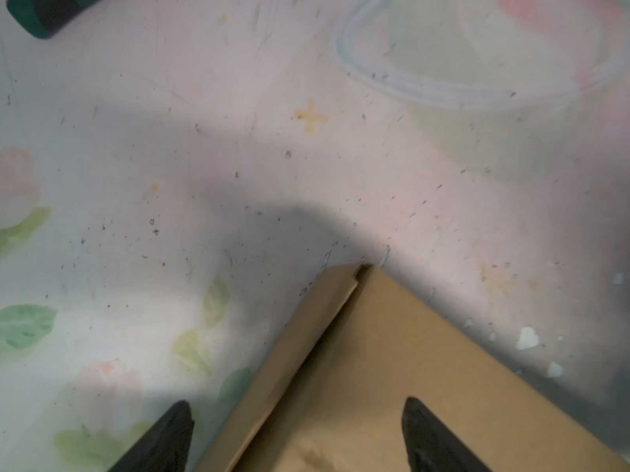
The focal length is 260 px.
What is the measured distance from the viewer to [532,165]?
0.767 ft

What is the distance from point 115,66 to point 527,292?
334 millimetres

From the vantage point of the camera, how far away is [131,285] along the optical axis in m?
0.158

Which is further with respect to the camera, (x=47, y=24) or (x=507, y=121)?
(x=507, y=121)

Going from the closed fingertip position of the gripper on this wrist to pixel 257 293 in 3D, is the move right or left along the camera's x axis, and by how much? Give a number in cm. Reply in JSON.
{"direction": "left", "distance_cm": 3.1}

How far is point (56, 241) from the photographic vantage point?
0.151 m

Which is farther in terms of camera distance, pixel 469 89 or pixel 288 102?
pixel 469 89

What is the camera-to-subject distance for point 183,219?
0.169 meters

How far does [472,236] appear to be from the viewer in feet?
0.708

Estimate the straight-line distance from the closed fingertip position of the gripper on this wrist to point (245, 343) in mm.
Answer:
91

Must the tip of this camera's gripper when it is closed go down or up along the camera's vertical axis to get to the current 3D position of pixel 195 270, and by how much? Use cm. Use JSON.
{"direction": "up", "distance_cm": 3.6}

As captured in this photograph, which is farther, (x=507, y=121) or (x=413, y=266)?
(x=507, y=121)

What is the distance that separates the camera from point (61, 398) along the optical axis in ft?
0.471

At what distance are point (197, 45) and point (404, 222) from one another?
184 mm

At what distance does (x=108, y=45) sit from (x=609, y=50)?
0.391 m

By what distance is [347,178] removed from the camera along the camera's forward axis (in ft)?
0.646

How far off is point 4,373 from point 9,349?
14 millimetres

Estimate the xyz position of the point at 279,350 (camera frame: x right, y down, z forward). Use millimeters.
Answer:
(-24, 69, 164)

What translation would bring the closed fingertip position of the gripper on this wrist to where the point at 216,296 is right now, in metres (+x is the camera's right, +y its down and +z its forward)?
(-0.058, -0.020, 0.080)

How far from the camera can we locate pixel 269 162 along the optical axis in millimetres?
185

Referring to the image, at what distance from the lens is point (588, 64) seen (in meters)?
0.254

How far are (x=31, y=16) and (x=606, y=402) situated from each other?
479 millimetres

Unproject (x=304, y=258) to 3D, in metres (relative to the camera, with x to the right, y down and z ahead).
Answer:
(-0.009, 0.016, 0.185)

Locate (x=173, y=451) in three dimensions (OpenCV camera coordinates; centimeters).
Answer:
(-4.2, 6.0, 7.1)

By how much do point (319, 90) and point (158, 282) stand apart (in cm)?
16.5
